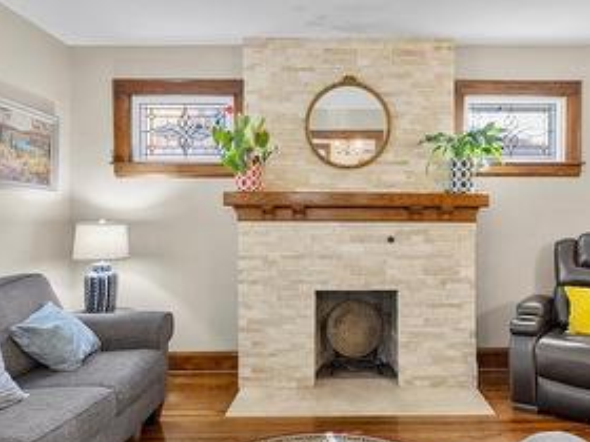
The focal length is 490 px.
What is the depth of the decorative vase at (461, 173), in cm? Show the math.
Endpoints: (461, 158), (461, 193)
True span ≈ 25.8 cm
Span in the image = 193 - 158 = 35 px
Distance from the camera = focal length * true span / span in the image = 490 * 25.8 / 35 = 361.2 cm
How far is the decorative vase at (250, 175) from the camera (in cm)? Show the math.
Endpoints: (253, 161), (253, 191)
True span ≈ 21.7 cm
Span in the image = 191 - 161 = 30 px
Distance from the camera = focal length * true span / span in the image = 490 * 21.7 / 30 = 354.4 cm
